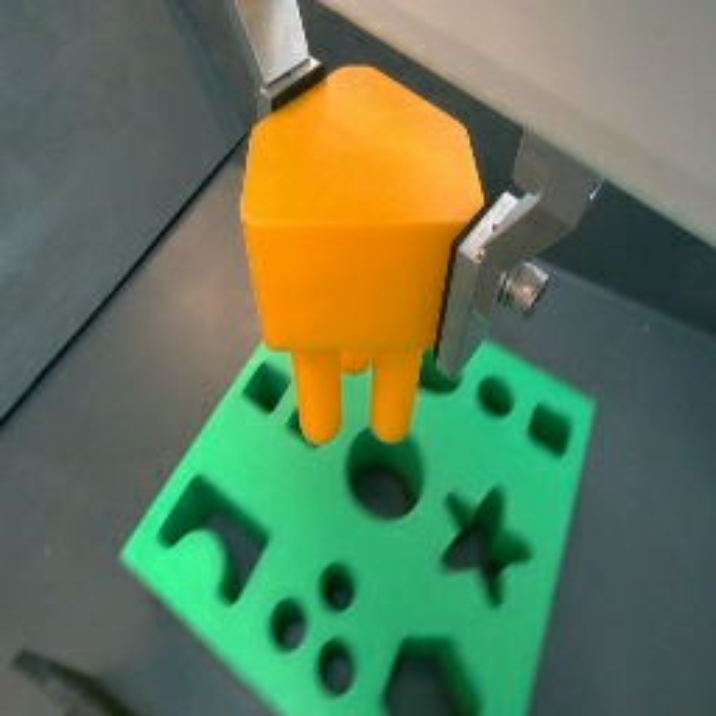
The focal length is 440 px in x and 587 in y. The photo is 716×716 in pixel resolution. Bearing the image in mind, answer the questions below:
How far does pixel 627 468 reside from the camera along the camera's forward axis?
339 millimetres

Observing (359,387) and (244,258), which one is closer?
(359,387)

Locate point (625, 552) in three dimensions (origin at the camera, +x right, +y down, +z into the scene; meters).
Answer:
(0.197, 0.105, 0.310)

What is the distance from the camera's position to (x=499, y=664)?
0.234 m

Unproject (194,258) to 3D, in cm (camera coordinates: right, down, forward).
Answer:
(-15.7, -7.5, 43.9)

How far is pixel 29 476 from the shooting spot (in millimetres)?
334

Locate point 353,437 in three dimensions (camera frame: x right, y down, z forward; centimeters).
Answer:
(0.3, 4.0, 29.5)

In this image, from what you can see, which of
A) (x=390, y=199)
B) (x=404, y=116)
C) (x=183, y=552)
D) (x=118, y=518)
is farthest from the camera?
(x=118, y=518)

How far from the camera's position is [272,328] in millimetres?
135

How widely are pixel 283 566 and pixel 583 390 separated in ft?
0.898

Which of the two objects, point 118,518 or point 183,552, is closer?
point 183,552

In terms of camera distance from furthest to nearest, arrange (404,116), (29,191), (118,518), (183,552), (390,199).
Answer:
1. (29,191)
2. (118,518)
3. (183,552)
4. (404,116)
5. (390,199)

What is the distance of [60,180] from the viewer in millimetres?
394

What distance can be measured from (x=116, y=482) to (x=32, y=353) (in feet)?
0.408

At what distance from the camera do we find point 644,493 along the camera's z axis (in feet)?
1.081

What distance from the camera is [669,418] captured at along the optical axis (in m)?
0.359

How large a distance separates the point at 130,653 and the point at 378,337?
0.837ft

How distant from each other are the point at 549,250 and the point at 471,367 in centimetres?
17.2

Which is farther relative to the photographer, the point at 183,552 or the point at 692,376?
the point at 692,376

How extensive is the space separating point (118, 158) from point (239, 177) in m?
0.124

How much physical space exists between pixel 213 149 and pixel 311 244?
451 millimetres

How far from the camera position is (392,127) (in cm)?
13.0

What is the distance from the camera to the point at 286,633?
272 millimetres
